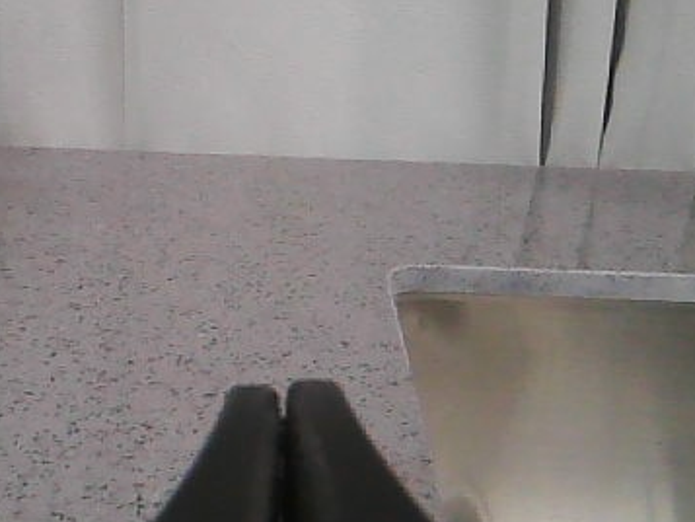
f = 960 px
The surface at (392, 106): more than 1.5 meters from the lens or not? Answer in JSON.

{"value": false}

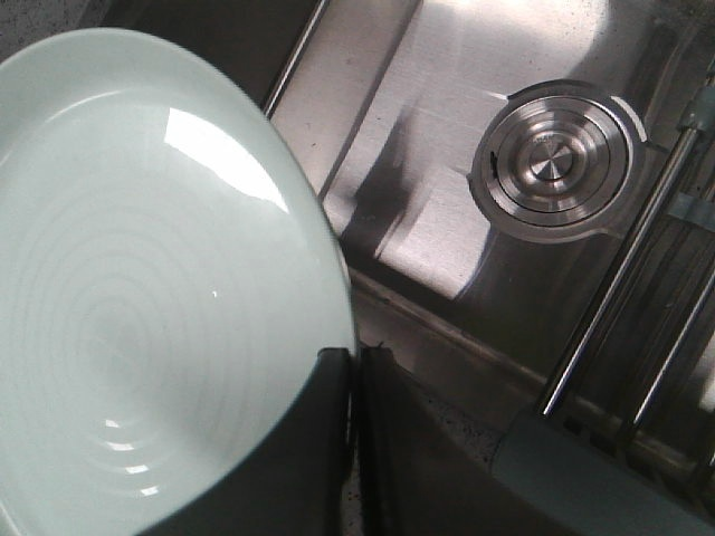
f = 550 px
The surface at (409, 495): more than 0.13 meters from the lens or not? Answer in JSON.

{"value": false}

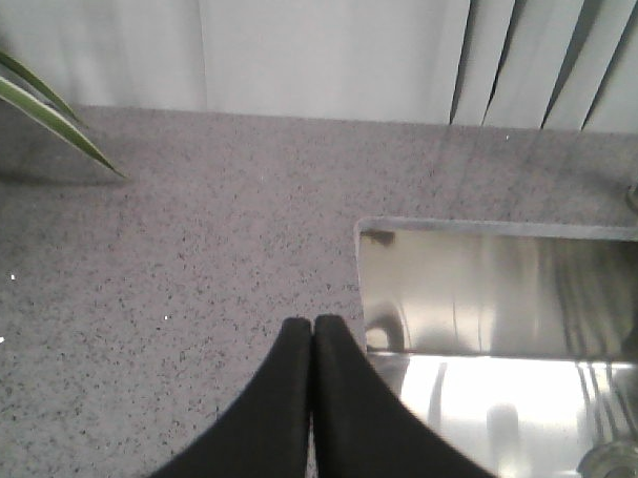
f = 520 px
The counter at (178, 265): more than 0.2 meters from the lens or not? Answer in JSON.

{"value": true}

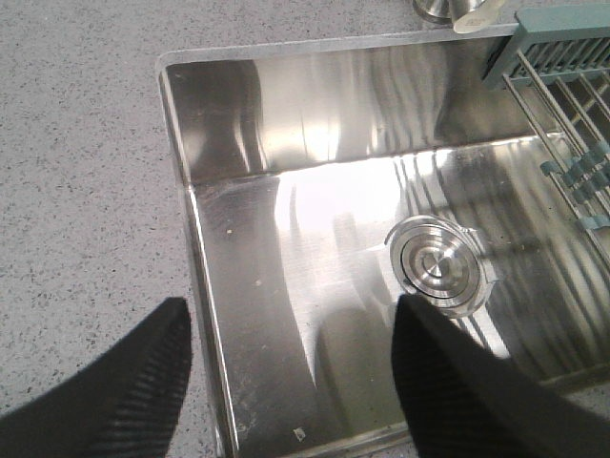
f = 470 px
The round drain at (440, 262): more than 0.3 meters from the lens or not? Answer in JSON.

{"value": true}

